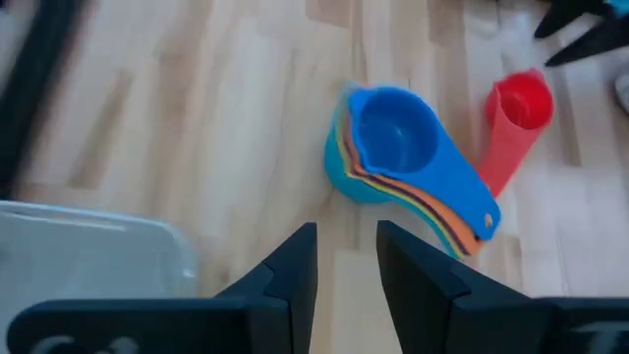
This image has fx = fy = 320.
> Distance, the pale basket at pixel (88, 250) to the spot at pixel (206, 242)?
About 71 millimeters.
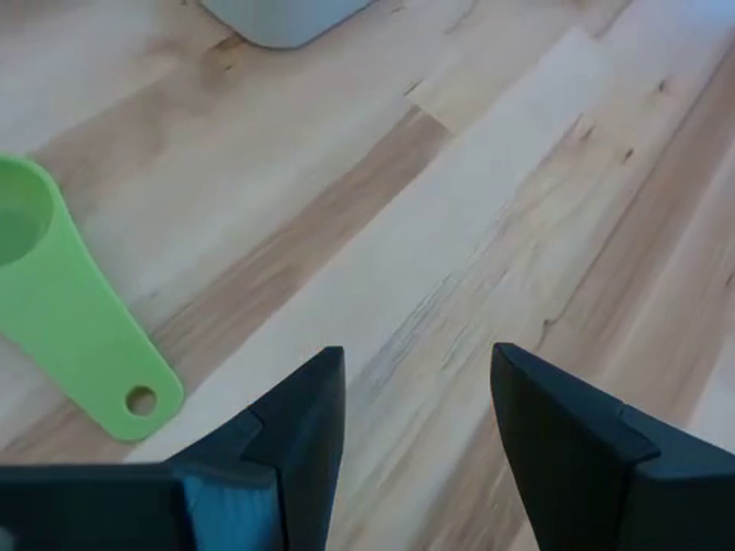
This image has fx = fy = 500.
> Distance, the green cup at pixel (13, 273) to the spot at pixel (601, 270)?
About 304 millimeters.
